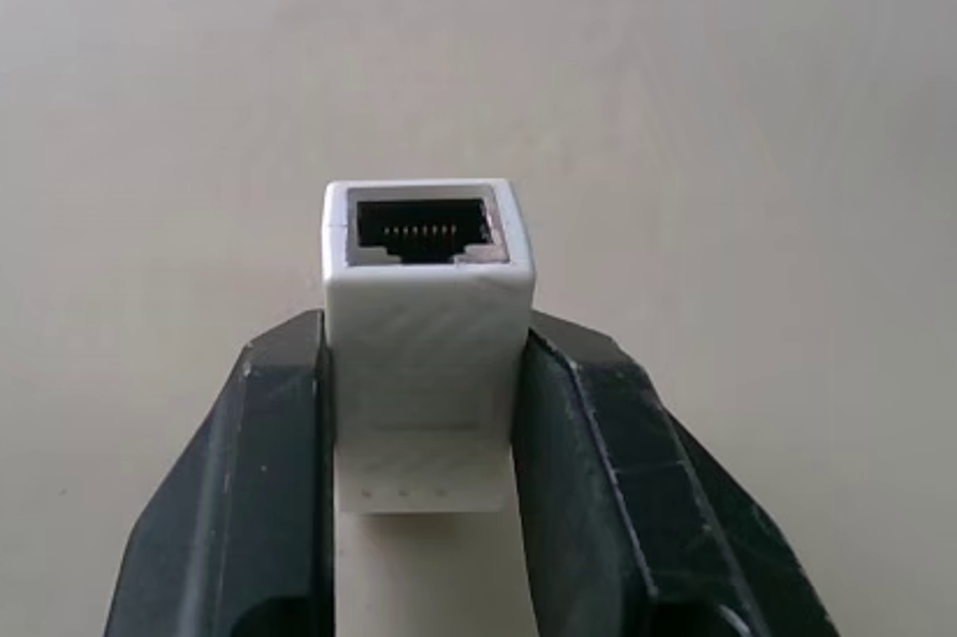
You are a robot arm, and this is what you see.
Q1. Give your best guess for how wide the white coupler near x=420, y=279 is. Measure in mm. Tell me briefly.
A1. The span of the white coupler near x=420, y=279 from edge to edge is 19 mm.

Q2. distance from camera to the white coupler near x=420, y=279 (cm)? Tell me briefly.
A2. The estimated depth of the white coupler near x=420, y=279 from the camera is 8.4 cm.

